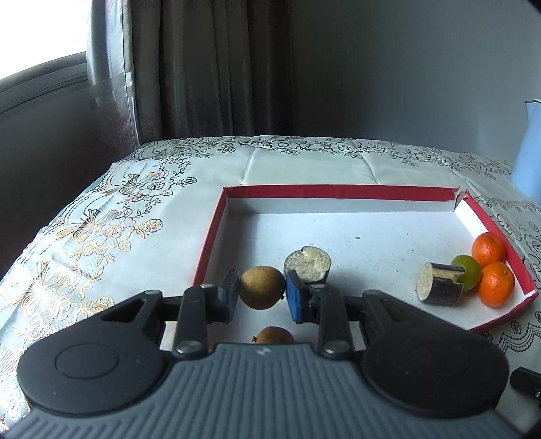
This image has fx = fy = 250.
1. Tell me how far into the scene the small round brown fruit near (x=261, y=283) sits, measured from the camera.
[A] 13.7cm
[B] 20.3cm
[A]
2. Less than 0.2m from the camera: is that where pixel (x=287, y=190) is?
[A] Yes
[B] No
[B]
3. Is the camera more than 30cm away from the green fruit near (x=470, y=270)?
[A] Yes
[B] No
[B]
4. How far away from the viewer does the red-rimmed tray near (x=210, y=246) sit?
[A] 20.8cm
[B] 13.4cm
[A]
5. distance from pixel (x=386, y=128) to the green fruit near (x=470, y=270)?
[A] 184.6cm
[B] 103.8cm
[B]
